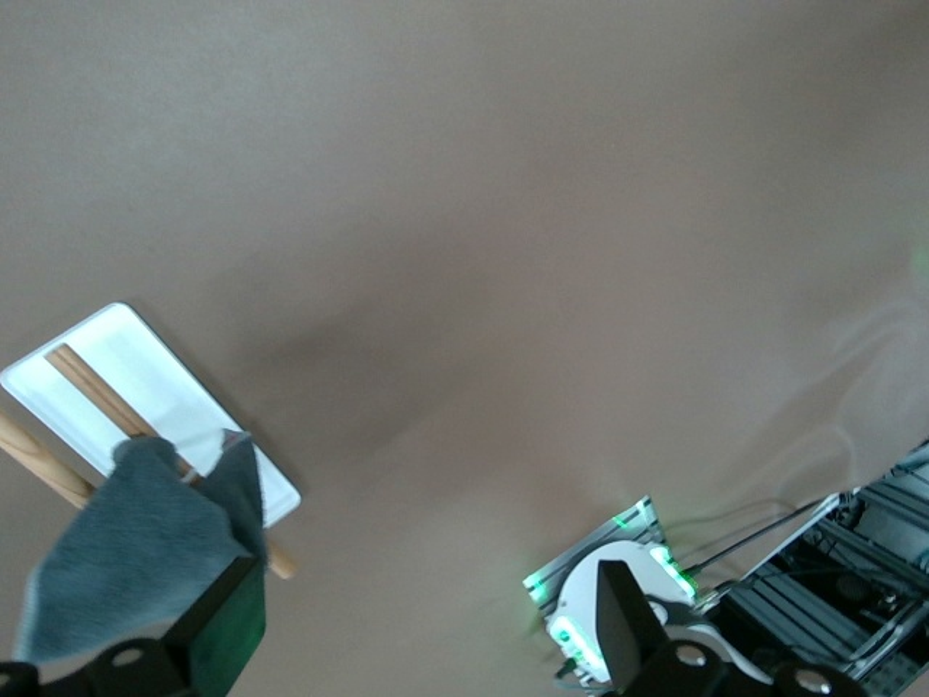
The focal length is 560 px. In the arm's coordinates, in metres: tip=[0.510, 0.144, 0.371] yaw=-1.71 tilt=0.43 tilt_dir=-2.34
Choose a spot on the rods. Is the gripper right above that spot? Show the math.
Rods: at (103, 395)
Going straight down, the gripper lands at: (308, 298)
Error right in the image ~ -0.144 m
Error up in the image ~ -0.027 m
Image right, in the arm's axes = (cos(yaw), sin(yaw)) = (cos(-1.71), sin(-1.71)) = (-0.139, -0.990)
Image up, in the arm's axes = (-sin(yaw), cos(yaw)) = (0.990, -0.139)
Move = error right * image right + error up * image up = -0.144 * (-0.139, -0.990) + (-0.027) * (0.990, -0.139) = (-0.007, 0.146) m
Target = tip + move = (0.510, 0.144) + (-0.007, 0.146) = (0.503, 0.290) m
Length of the move = sqrt((-0.007)**2 + 0.146**2) = 0.146 m
Lined up (within 0.02 m)? 0.146 >= 0.02, so no
